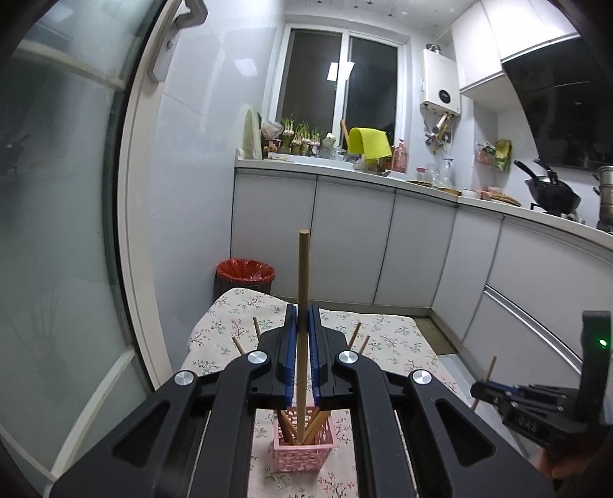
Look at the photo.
Estimate, in the real 3D scene, the distance from point (479, 185) to point (499, 233).
[A] 12.8 in
[B] 29.7 in
[C] 8.4 in
[D] 19.5 in
Answer:
[B]
Point (271, 449) is how far from the camera?
[A] 3.4 in
[B] 7.3 in
[C] 10.7 in
[D] 5.0 in
Answer:
[C]
Let me know the depth of point (346, 73).
[A] 122.1 in
[B] 58.3 in
[C] 84.4 in
Answer:
[B]
Given point (246, 75) and point (499, 233), return the one closer to the camera.
[A] point (246, 75)
[B] point (499, 233)
Answer:
[B]
Depth to point (342, 178), please.
[A] 356.6 in
[B] 175.3 in
[C] 42.4 in
[D] 86.2 in
Answer:
[C]
dist point (346, 73) to point (271, 449)?
[A] 426.8 in
[B] 249.9 in
[C] 85.7 in
[D] 146.4 in
Answer:
[C]
Please verify whether the lens is less than 30 in from point (308, 150).
[A] Yes
[B] No
Answer:
[B]
